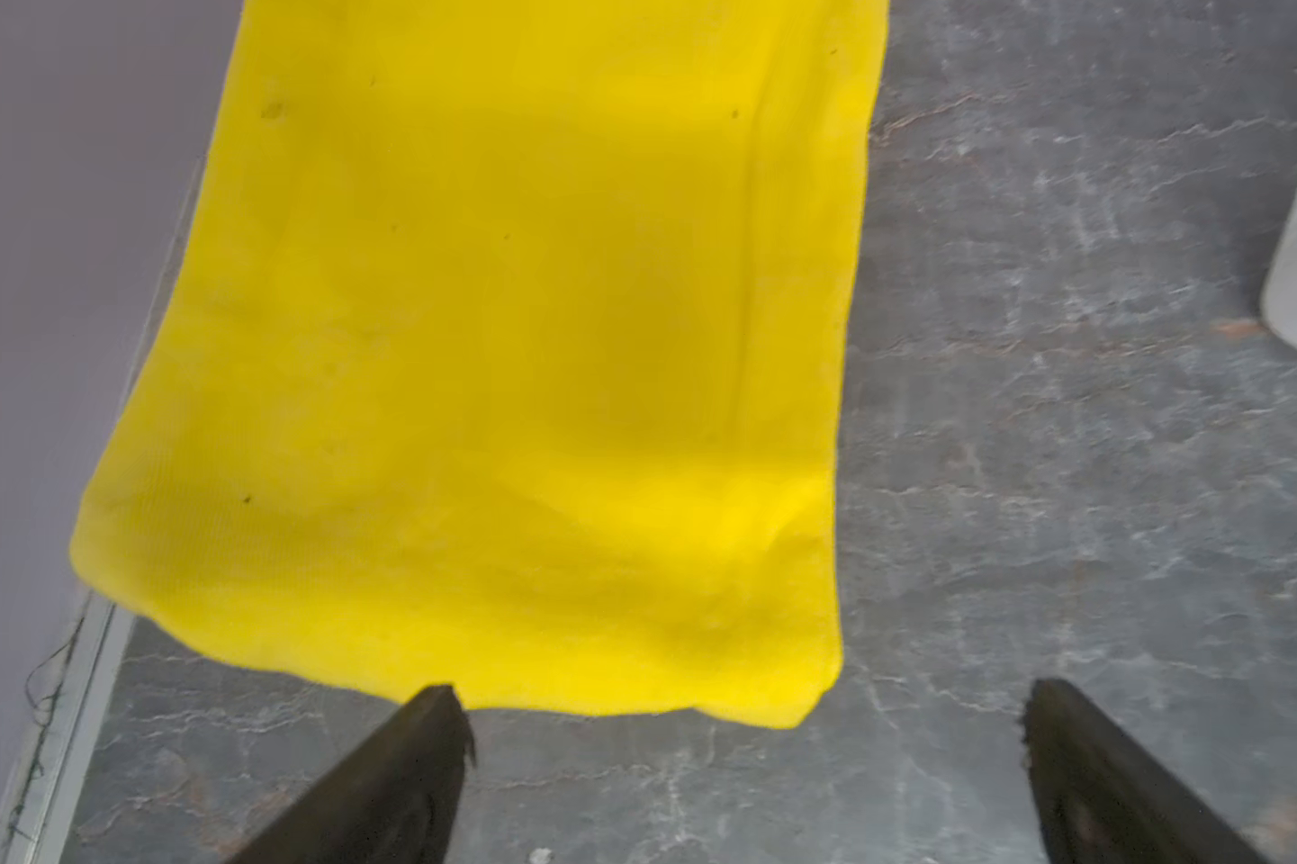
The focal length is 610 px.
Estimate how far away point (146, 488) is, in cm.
17.0
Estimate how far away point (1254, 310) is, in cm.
24.7
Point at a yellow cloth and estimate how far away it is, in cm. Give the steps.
Location: (472, 454)
Edges: (189, 243), (848, 296)
Size in pixels = √((848 − 189)² + (296 − 243)²) = 661 px
Physical size ≈ 22.6 cm
Depth = focal length × physical size ÷ size in pixels = 610 × 22.6 ÷ 661 = 20.9 cm
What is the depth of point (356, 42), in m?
0.233
